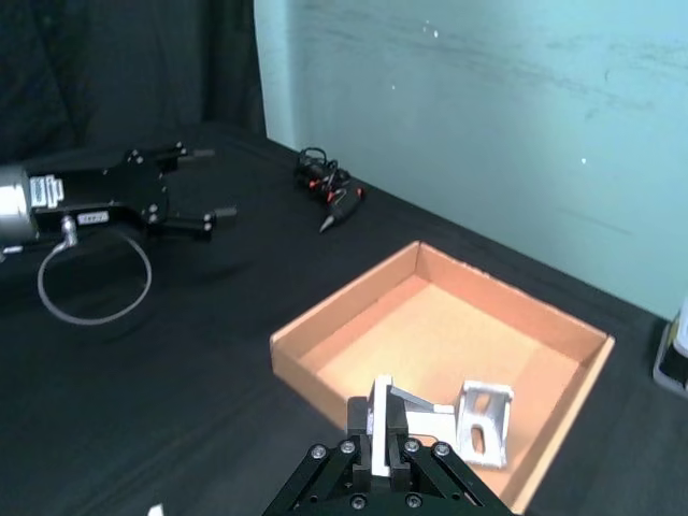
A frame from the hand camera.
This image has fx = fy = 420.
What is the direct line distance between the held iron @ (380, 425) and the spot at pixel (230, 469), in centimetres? Around 18.5 cm, point to point.
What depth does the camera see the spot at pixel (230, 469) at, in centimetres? 28.2 cm from the camera.
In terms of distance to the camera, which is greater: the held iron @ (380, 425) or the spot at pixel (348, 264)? The spot at pixel (348, 264) is more distant.
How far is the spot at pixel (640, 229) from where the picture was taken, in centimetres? 65.1 cm, roughly.
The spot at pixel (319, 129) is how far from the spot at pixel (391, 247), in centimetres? Straight line: 66.6 cm.
